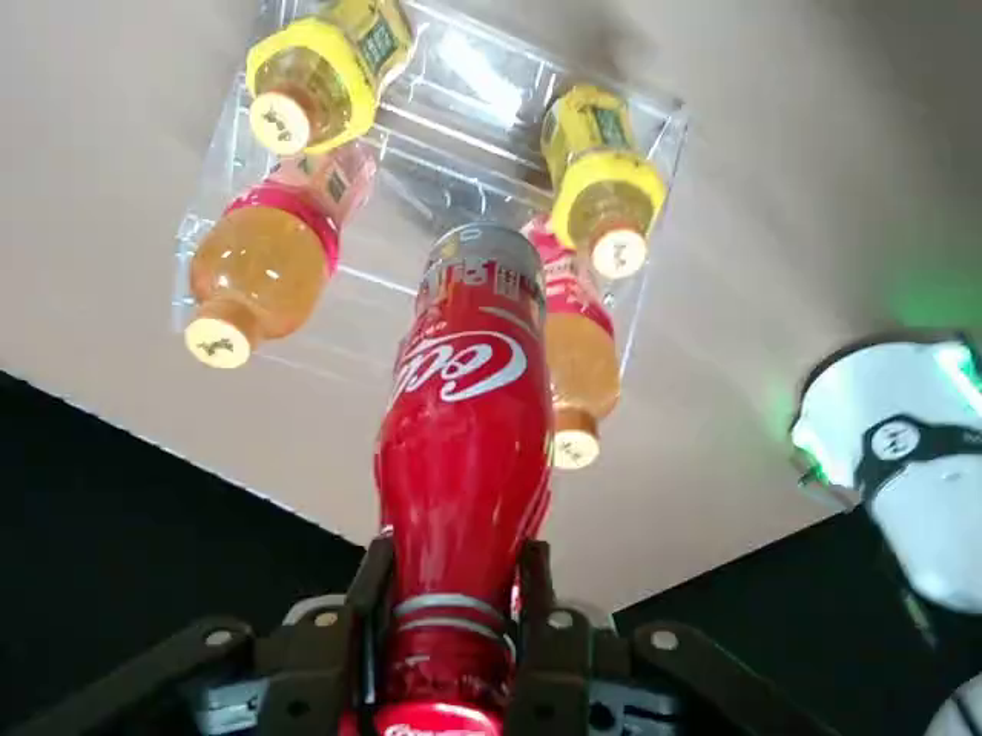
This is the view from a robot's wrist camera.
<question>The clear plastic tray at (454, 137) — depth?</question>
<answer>495 millimetres.</answer>
